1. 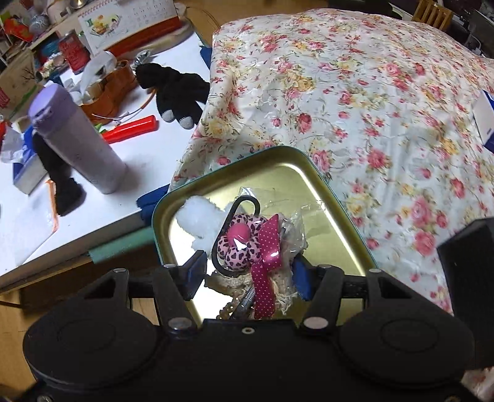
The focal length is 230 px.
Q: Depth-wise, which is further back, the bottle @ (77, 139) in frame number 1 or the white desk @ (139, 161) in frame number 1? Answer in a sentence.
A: Of the bottle @ (77, 139) in frame number 1 and the white desk @ (139, 161) in frame number 1, the one with the larger depth is the white desk.
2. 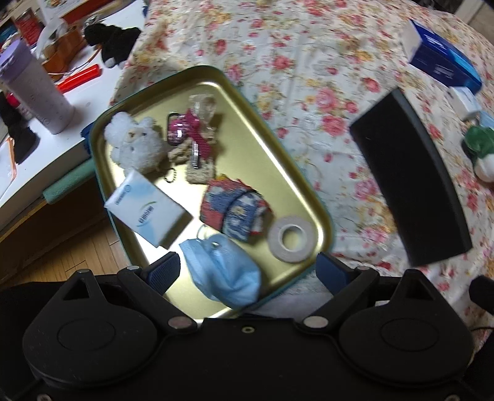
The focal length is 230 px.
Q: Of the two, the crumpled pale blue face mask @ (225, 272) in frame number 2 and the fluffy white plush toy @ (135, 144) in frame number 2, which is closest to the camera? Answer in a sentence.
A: Comparing how far the crumpled pale blue face mask @ (225, 272) in frame number 2 and the fluffy white plush toy @ (135, 144) in frame number 2 are from the camera, the nearer is the crumpled pale blue face mask.
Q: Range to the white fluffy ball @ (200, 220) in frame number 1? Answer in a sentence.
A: In camera coordinates, the white fluffy ball @ (200, 220) in frame number 1 has a depth of 24.0 cm.
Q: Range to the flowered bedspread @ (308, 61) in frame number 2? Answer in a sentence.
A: The flowered bedspread @ (308, 61) in frame number 2 lies at roughly 23.5 cm from the camera.
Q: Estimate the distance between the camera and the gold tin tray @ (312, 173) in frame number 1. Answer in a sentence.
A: From the lens, the gold tin tray @ (312, 173) in frame number 1 is about 26.8 cm away.
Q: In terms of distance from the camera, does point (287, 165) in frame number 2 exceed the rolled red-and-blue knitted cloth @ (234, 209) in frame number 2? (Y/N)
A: Y
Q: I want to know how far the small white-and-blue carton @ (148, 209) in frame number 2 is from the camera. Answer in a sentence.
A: From the lens, the small white-and-blue carton @ (148, 209) in frame number 2 is about 21.5 cm away.
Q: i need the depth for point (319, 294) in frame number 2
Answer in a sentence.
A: In camera coordinates, point (319, 294) in frame number 2 has a depth of 19.4 cm.
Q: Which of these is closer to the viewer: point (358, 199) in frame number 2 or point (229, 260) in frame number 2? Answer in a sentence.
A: Of point (358, 199) in frame number 2 and point (229, 260) in frame number 2, the one in front from the camera's view is point (229, 260) in frame number 2.
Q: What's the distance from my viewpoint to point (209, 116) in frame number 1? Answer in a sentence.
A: In camera coordinates, point (209, 116) in frame number 1 has a depth of 25.8 cm.
